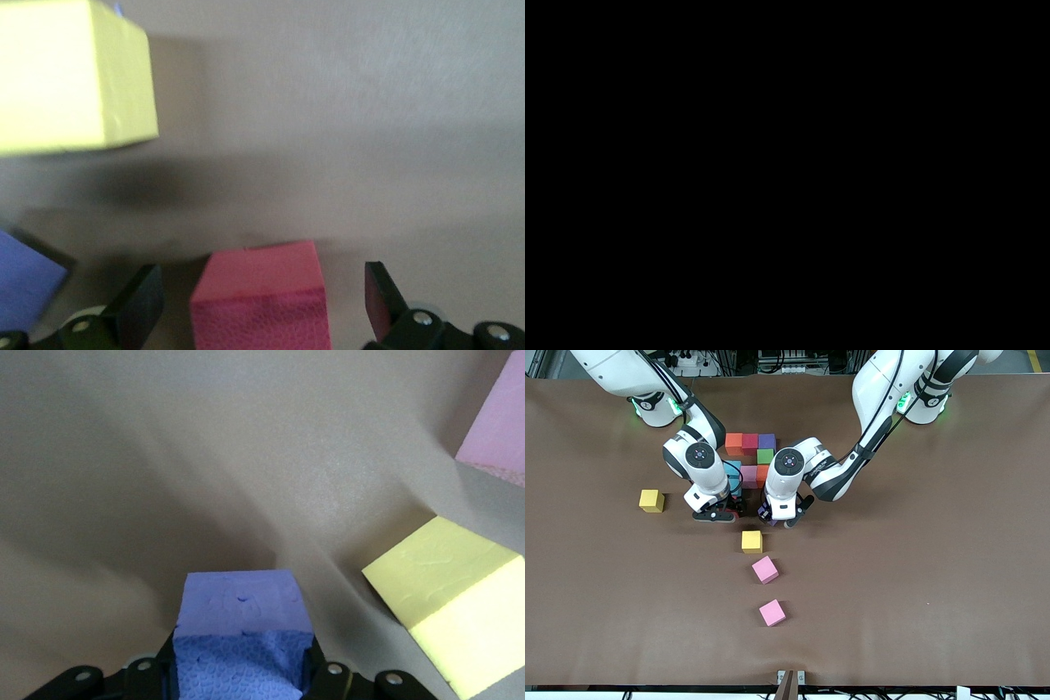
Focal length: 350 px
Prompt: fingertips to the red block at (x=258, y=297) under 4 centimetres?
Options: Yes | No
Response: Yes

